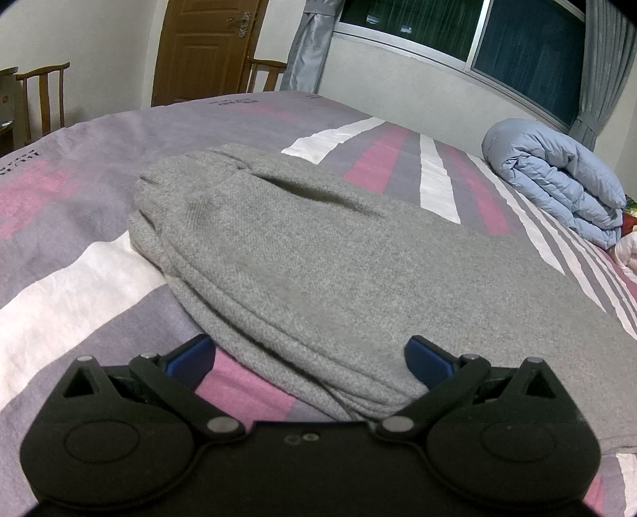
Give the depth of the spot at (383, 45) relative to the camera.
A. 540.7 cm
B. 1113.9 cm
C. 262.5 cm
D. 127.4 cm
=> D
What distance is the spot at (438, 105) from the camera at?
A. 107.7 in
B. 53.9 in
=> B
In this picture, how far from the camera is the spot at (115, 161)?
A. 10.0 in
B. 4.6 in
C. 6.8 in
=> A
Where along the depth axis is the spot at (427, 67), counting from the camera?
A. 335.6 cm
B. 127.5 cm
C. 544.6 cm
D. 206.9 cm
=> B
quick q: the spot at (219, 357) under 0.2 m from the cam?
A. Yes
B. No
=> A
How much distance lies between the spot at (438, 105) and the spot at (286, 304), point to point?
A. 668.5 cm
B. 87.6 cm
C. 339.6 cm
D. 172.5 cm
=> D
